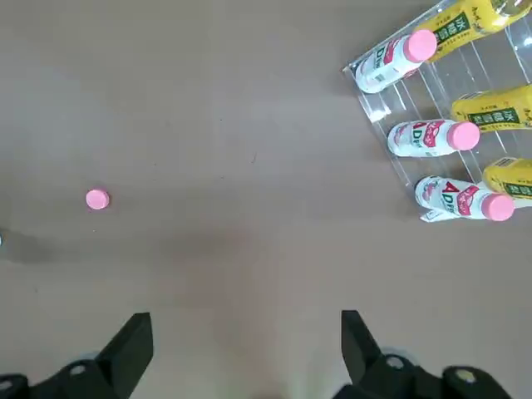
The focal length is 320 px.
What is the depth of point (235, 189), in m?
0.638
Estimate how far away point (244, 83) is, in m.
0.606
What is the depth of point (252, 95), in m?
0.610
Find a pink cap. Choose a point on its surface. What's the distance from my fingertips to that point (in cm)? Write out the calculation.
Where the fingertips would meet: at (249, 313), depth ≈ 15.6 cm
Pink cap: at (96, 199), depth ≈ 61.8 cm
Forward = object depth - fingertip depth = 61.8 - 15.6 = 46.2 cm
Right of the fingertips ≈ -32.0 cm
Down from the fingertips ≈ -5.8 cm
Distance = √(forward² + right² + down²) = √(46.2² + (-32.0)² + (-5.8)²) = 56.5 cm
